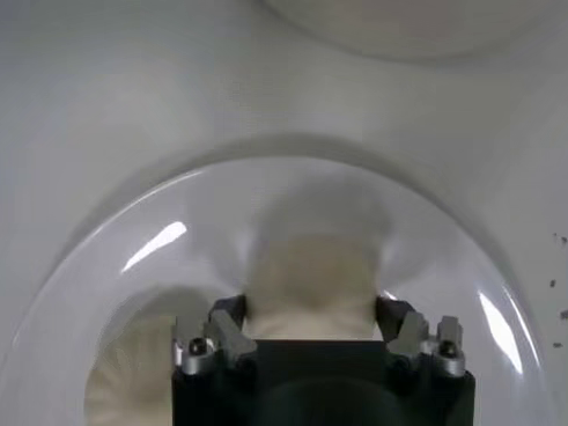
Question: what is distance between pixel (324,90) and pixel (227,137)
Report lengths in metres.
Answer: 0.074 m.

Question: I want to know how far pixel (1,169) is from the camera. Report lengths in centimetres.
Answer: 25.1 cm.

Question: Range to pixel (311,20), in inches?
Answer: 10.4 in.

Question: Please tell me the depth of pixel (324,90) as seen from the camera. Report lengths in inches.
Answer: 10.3 in.

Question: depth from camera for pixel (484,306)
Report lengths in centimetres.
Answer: 23.5 cm.

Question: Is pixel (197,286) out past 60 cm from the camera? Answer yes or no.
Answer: No.

